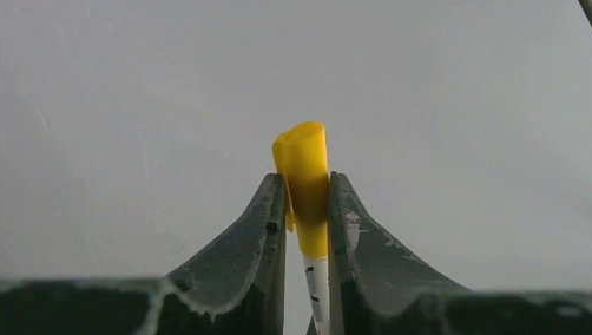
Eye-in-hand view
range to the surface at (571,250): 76.1 centimetres
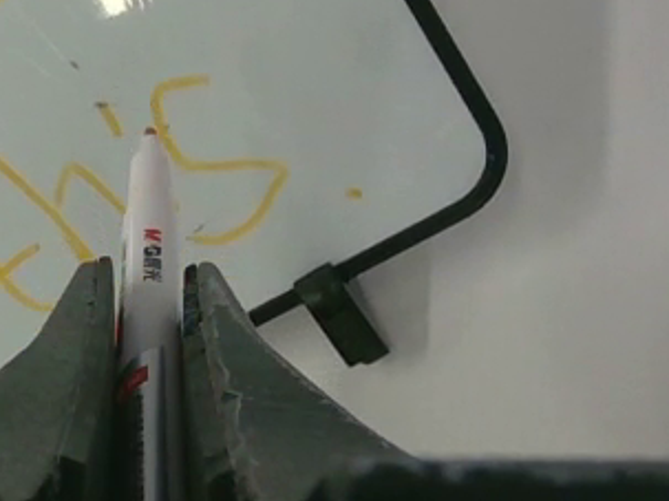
range to the surface at (160,34): 25.4 centimetres
